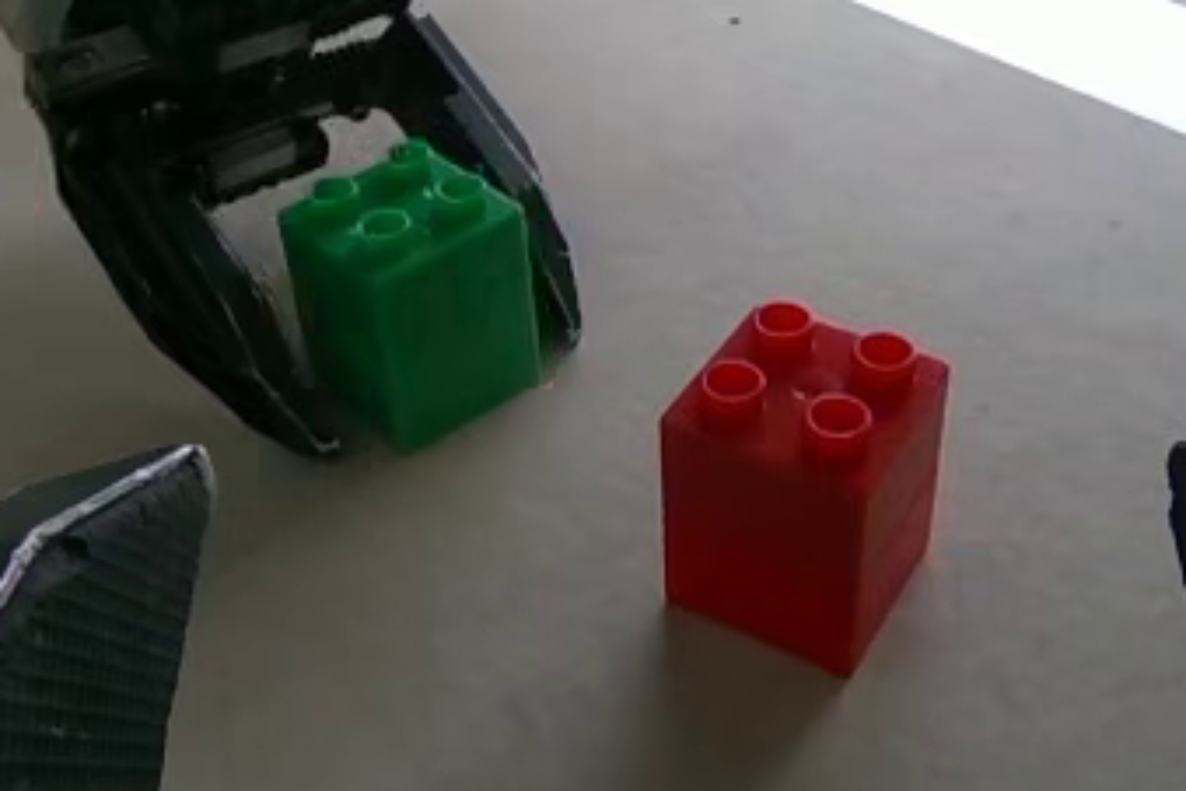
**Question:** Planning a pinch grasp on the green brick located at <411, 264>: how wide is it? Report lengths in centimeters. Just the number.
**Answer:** 4.1

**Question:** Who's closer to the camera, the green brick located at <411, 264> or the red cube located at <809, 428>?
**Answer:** red cube

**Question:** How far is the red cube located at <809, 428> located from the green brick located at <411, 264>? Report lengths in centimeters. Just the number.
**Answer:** 7.4

